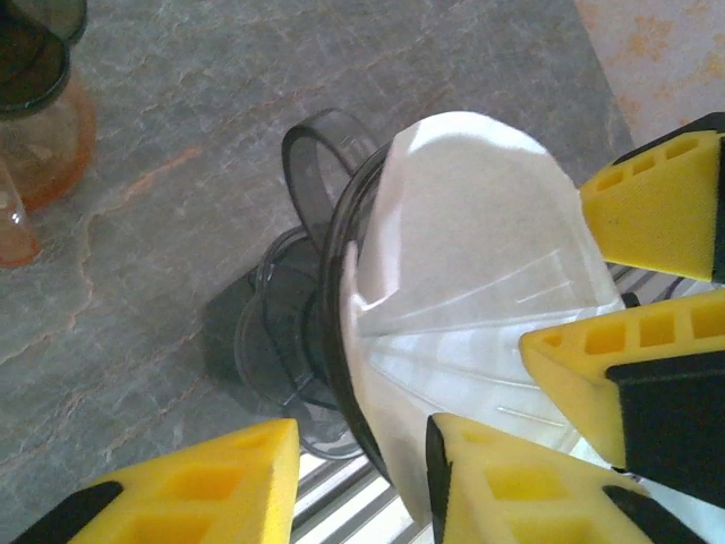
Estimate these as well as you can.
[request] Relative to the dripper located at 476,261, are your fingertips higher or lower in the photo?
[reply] Lower.
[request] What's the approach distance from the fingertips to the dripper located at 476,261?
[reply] 7.7 cm.
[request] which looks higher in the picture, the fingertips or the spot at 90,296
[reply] The spot at 90,296.
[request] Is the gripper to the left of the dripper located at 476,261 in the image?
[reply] Yes.
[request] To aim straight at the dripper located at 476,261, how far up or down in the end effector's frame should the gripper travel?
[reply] Up: 0.6 cm.
